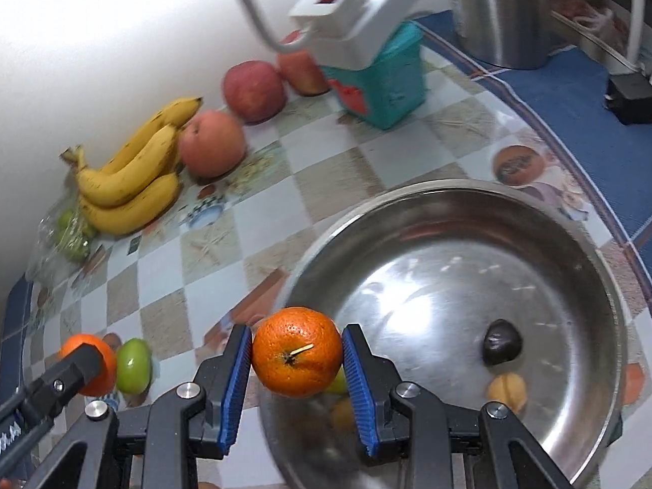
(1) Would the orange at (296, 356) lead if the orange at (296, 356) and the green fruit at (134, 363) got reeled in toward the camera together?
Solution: Yes
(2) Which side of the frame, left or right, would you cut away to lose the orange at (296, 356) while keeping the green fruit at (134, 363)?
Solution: Right
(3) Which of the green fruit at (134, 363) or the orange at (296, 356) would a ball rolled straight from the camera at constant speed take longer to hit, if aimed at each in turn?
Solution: The green fruit
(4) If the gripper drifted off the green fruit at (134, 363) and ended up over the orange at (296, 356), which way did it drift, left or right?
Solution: Right
